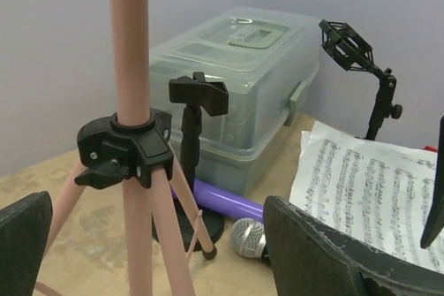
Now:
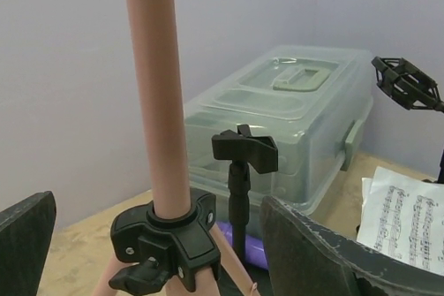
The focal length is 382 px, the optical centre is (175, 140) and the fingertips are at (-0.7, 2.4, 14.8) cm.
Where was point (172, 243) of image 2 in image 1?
[132, 146]
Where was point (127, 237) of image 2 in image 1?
[92, 142]
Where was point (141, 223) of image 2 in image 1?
[105, 130]
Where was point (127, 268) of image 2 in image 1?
[91, 167]
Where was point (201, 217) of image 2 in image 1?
[159, 128]
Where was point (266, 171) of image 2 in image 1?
[216, 114]
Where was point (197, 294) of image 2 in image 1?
[152, 190]
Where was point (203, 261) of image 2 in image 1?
[158, 160]
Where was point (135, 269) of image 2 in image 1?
[99, 166]
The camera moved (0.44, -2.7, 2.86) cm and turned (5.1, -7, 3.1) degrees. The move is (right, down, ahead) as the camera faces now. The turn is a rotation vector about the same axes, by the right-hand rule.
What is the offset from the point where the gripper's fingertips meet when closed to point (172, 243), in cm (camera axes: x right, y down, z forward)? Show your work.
In image 1: (132, 146)
Lens distortion: small
Corrected for the turn = (132, 146) rotated by (-5.1, 7, -3.1) degrees = (180, 181)
Disparity in y = 181 - 243 = -62 px
Pixels from centre = 181 - 140 = 41 px
Depth = (focal length · move down - pixels from centre · move ahead) / disparity = (382 · (-2.7) - 41 · 2.86) / (-62) = (-1031.4 - 117.26) / (-62) = -1148.66 / (-62) = 18.5 cm
Right of the camera = (x - centre x) · depth / focal length = (172 - 175) · 18.5 / 382 = -0.1 cm
Down from the camera = (y - centre y) · depth / focal length = (243 - 140) · 18.5 / 382 = 5.0 cm
From the fingertips = (right, down, depth) - fingertips = (-0.1, 5.0, 18.5) - (-0.7, 2.4, 14.8) = (0.6, 2.6, 3.7) cm
Between the fingers? no
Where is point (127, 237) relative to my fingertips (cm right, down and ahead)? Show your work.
In image 1: (92, 142)
Lens distortion: small
Corrected for the turn = (92, 142) rotated by (-5.1, 7, -3.1) degrees = (141, 179)
Disparity in y = 179 - 237 = -58 px
Pixels from centre = 179 - 140 = 39 px
Depth = (focal length · move down - pixels from centre · move ahead) / disparity = (382 · (-2.7) - 39 · 2.86) / (-58) = (-1031.4 - 111.54) / (-58) = -1142.94 / (-58) = 19.7 cm
Right of the camera = (x - centre x) · depth / focal length = (127 - 175) · 19.7 / 382 = -2.5 cm
Down from the camera = (y - centre y) · depth / focal length = (237 - 140) · 19.7 / 382 = 5.0 cm
From the fingertips = (right, down, depth) - fingertips = (-2.5, 5.0, 19.7) - (-0.7, 2.4, 14.8) = (-1.8, 2.6, 4.9) cm
Between the fingers? no
